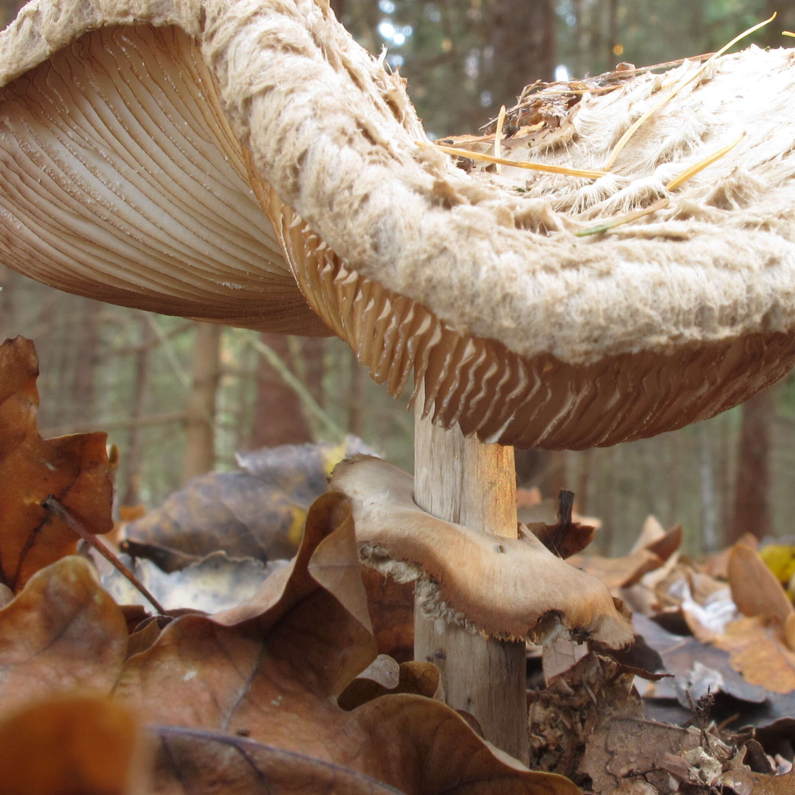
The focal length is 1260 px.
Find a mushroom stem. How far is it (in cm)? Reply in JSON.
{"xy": [450, 647], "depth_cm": 18.7}
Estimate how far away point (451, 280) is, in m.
0.143
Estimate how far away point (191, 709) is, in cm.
14.7
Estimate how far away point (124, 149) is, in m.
0.179
